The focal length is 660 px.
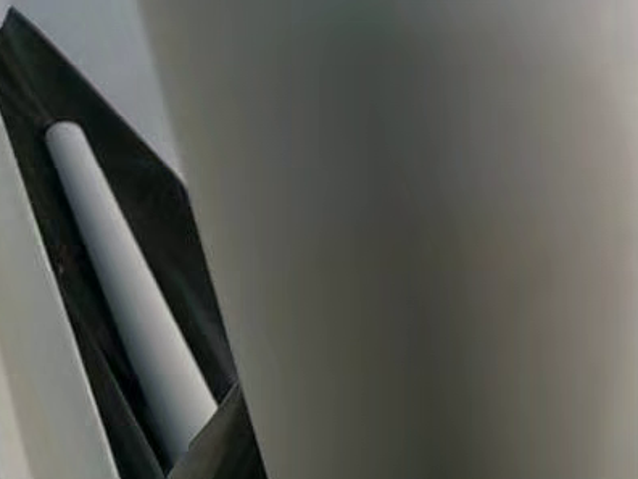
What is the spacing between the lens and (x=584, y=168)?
0.174 ft

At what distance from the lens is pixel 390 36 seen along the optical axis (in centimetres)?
5.4

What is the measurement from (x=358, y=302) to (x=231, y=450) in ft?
0.07

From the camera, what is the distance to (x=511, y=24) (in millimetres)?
53

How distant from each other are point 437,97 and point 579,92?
0.47 inches

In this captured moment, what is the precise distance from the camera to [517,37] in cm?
5.3

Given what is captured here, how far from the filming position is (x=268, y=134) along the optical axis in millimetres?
57

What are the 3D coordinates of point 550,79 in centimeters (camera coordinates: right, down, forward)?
(1.9, -1.3, 5.3)

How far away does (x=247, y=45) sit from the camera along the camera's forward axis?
0.06 metres

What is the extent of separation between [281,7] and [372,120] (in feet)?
0.04

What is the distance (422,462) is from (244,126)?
3.2 centimetres

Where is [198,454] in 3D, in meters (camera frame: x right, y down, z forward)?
(-0.011, 0.021, 0.065)

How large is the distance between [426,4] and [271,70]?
14 mm

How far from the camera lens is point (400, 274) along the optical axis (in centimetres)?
5.4

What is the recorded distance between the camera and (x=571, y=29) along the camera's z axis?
52 mm

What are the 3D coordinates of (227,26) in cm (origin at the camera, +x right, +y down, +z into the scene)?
(-0.7, -1.8, 5.5)

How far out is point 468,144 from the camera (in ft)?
0.18
